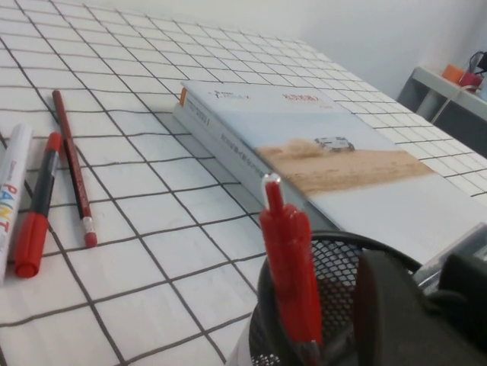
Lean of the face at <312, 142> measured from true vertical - 89 degrees
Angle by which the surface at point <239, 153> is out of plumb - 1 degree
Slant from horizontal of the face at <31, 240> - 5 degrees
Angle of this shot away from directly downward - 61 degrees
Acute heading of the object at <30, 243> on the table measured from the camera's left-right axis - 78 degrees
